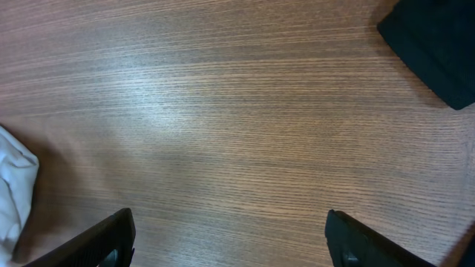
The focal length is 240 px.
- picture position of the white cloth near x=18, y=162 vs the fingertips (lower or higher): higher
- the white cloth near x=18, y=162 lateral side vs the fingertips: left
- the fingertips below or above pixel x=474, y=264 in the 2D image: above
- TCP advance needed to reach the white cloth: 18.9 cm
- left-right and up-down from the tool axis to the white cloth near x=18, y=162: 27.9 cm left, 9.0 cm down
